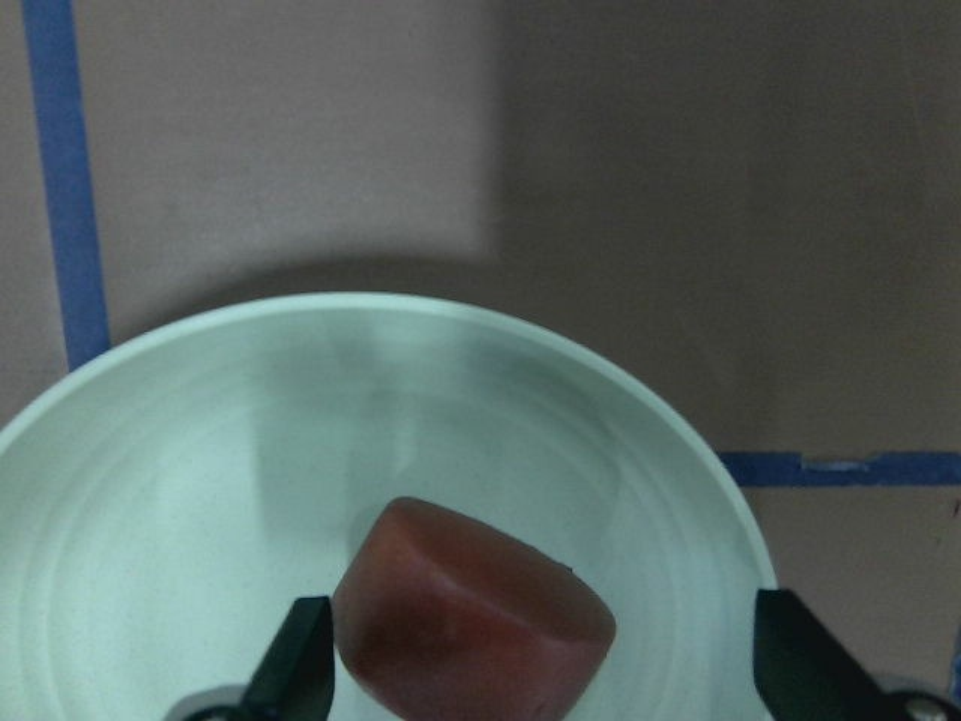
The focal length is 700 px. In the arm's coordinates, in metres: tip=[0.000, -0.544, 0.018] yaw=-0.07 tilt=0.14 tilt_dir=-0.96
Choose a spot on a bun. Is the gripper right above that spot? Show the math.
Bun: pixel (473, 622)
Spot straight below the gripper: (538, 613)
Offset right in the picture ≈ -0.016 m
Offset up in the picture ≈ 0.011 m
Picture right, in the arm's axes = (cos(yaw), sin(yaw)) = (cos(-0.07), sin(-0.07)) = (0.998, -0.070)
Picture up, in the arm's axes = (-sin(yaw), cos(yaw)) = (0.070, 0.998)
Move = offset right × picture right + offset up × picture up = -0.016 × (0.998, -0.070) + 0.011 × (0.070, 0.998) = (-0.015, 0.012) m
Goal = tip + move = (0.000, -0.544) + (-0.015, 0.012) = (-0.015, -0.532) m
Distance to move = √((-0.015)² + 0.012²) = 0.019 m
Lined up (within 0.02 m)? 0.019 < 0.02, so yes
